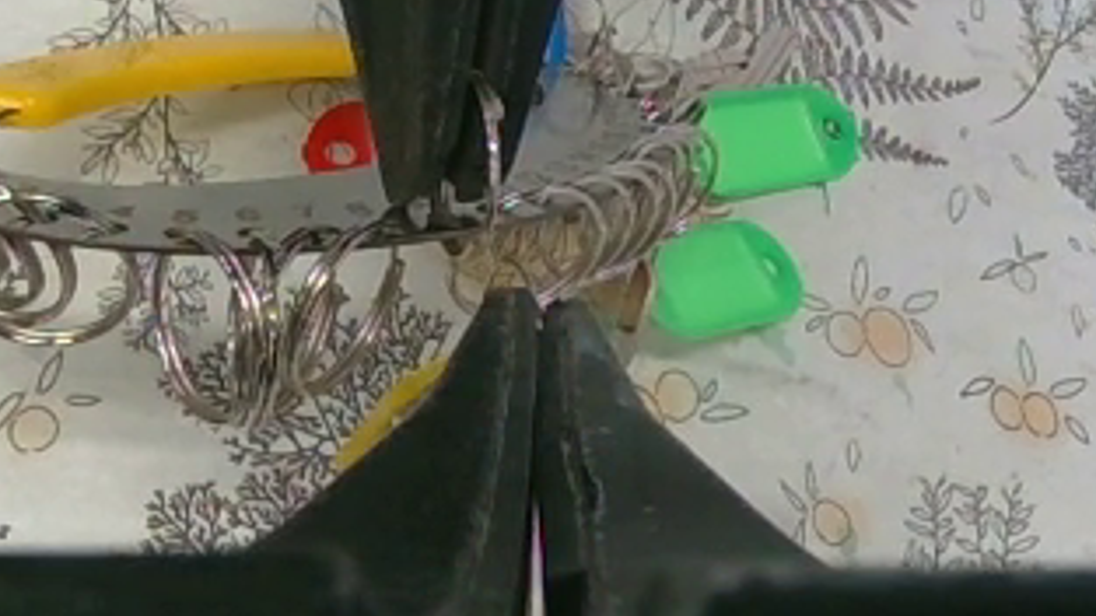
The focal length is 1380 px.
For my lab report, what is the width of the bright green tag seen at [730, 278], in cm? Answer: A grasp on the bright green tag seen at [730, 278] requires a jaw opening of about 2.1 cm.
